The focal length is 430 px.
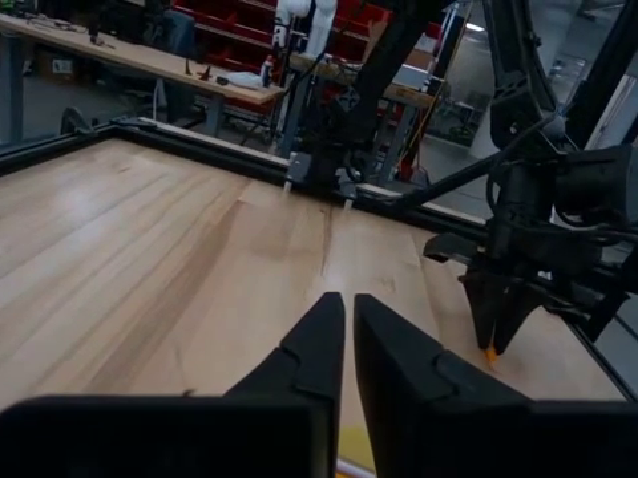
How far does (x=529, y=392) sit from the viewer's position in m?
0.41

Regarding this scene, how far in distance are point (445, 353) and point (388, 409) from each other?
0.048 ft

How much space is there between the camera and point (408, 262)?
23.91 inches

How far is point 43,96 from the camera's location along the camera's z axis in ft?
11.58

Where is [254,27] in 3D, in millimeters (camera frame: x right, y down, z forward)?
(-530, -1743, 3535)

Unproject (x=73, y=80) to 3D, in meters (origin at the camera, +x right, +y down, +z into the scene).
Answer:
(-2.316, -1.501, 4.021)

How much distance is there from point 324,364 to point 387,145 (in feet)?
9.84

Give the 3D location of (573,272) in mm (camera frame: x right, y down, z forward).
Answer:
(241, 32, 406)

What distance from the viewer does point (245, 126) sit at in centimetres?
348.1

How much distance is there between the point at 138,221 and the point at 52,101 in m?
3.73

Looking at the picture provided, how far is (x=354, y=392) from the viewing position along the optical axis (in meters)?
0.34

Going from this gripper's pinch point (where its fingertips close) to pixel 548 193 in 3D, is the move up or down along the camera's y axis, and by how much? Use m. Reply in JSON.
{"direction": "up", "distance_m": 0.067}

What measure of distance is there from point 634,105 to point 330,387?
5376 mm

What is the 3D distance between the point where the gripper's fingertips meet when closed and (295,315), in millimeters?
305

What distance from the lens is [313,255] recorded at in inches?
21.18

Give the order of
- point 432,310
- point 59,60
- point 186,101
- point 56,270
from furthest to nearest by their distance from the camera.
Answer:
point 59,60 → point 186,101 → point 432,310 → point 56,270

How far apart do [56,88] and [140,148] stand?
12.907 feet

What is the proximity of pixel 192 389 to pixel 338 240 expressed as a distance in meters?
0.34

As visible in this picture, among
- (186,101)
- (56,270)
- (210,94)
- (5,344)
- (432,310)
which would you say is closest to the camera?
(5,344)

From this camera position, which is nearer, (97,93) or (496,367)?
(496,367)

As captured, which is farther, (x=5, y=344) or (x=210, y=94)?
(x=210, y=94)

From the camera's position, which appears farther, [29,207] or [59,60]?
[59,60]

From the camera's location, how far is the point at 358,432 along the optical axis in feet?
0.99

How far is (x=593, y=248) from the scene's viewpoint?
40.0 centimetres

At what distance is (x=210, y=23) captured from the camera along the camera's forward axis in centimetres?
349.4

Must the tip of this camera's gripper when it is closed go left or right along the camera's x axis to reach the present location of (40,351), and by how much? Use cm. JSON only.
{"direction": "left", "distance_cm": 19.6}

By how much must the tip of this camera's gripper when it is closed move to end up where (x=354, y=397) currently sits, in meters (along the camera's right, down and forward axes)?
(0.019, 0.103, 0.224)
